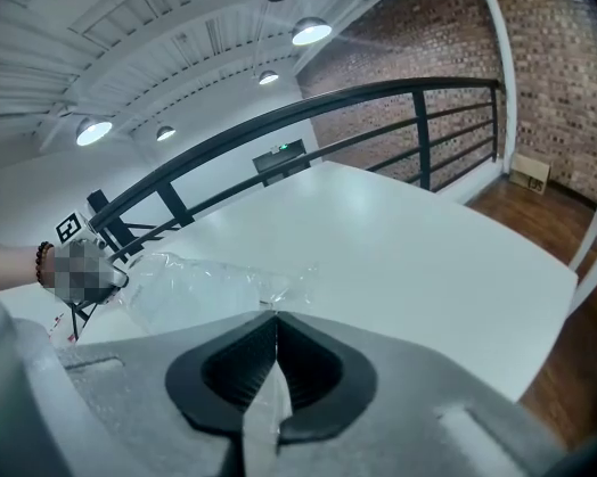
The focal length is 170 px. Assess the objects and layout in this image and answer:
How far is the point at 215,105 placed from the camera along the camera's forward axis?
3.911m

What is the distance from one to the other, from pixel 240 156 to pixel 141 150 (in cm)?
329.3

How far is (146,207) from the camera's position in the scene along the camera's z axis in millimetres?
3636

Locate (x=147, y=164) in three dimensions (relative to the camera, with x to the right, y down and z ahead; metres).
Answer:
(-4.773, -2.325, 3.971)

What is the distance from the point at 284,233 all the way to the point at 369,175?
0.782 feet

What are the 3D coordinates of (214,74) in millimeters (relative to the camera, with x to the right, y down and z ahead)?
(-2109, -4340, 3072)

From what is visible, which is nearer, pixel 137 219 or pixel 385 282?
pixel 385 282

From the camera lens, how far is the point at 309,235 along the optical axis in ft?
0.865

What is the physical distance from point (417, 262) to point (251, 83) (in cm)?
618.9

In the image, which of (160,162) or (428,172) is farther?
(160,162)

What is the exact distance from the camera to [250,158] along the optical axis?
514.1 centimetres

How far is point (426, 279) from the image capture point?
0.147m

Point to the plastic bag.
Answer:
(197, 285)

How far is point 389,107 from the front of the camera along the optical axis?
241.3 centimetres

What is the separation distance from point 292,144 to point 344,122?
2.254m

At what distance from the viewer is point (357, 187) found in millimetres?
333

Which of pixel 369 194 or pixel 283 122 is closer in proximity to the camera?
pixel 369 194

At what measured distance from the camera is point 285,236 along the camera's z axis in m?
0.280
